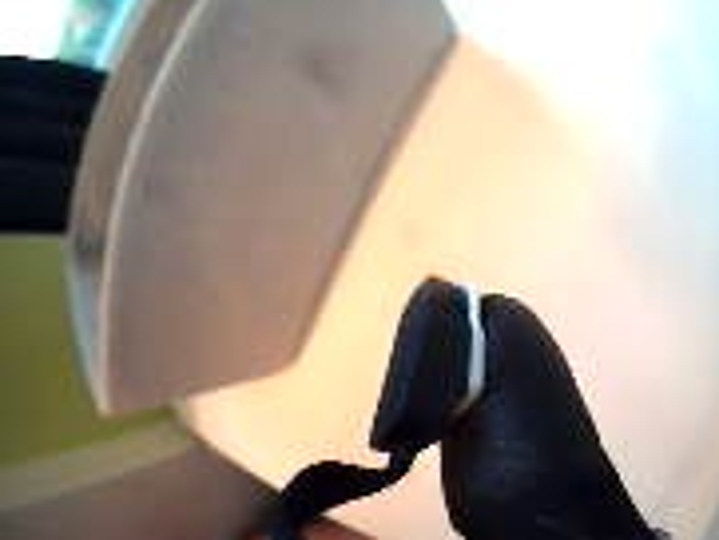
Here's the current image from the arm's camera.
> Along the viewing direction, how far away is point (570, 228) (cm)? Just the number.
17
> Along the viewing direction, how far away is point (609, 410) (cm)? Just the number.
15
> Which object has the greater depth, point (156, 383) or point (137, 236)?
point (156, 383)
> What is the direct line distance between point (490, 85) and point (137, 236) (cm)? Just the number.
24
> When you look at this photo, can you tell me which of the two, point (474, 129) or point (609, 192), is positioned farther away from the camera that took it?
point (474, 129)
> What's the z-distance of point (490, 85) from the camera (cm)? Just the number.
19
